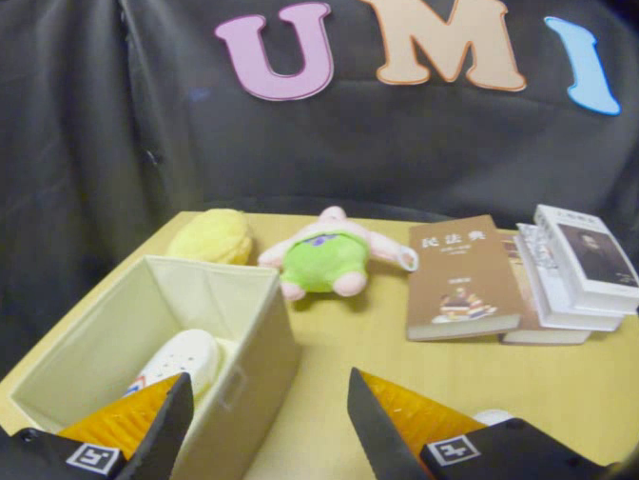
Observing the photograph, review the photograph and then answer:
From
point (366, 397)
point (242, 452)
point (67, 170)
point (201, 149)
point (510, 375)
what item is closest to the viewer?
point (366, 397)

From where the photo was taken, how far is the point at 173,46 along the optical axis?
682 millimetres

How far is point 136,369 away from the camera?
1.059 feet

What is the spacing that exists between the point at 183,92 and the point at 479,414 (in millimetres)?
1060

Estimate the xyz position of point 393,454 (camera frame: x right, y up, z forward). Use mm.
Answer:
(29, -81, 79)

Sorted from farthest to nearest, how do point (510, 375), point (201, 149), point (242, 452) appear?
1. point (201, 149)
2. point (510, 375)
3. point (242, 452)

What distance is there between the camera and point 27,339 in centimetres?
51.0

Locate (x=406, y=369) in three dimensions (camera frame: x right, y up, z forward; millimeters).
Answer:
(120, -188, 365)

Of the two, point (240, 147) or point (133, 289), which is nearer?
point (133, 289)

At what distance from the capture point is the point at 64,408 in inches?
7.87

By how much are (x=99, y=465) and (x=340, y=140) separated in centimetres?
80.6

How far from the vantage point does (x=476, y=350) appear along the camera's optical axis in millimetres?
375

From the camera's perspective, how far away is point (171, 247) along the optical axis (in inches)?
21.31

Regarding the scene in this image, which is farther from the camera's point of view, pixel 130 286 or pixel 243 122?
pixel 243 122

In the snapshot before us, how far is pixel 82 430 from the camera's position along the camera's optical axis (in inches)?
2.50

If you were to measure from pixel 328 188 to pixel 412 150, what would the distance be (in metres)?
0.26

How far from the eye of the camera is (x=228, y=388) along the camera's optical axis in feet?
0.68

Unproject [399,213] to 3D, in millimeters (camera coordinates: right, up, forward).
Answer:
(218, 82, 821)

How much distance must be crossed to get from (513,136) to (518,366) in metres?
0.58

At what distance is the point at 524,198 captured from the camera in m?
0.67

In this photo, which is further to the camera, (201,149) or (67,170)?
(201,149)

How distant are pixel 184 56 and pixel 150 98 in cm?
18.6

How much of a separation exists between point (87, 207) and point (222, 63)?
23.91 inches
